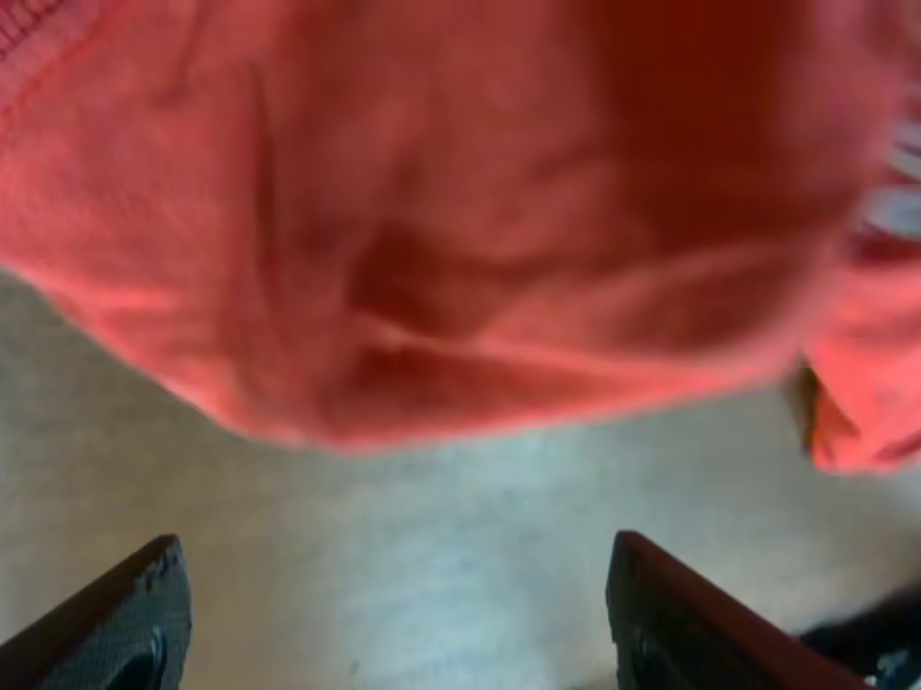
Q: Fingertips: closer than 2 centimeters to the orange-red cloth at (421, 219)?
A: no
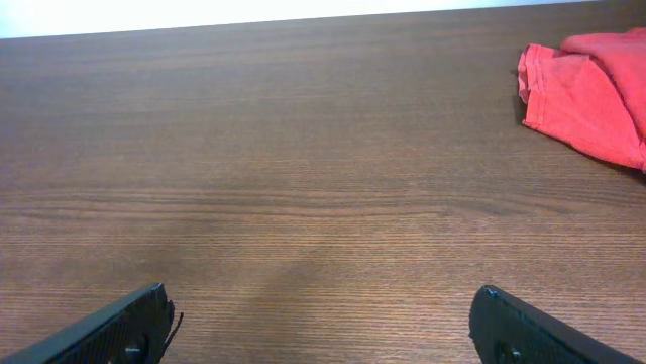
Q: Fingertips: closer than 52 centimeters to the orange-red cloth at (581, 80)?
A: yes
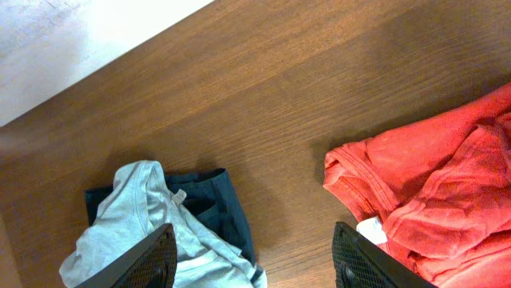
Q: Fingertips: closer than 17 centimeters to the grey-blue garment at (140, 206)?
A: no
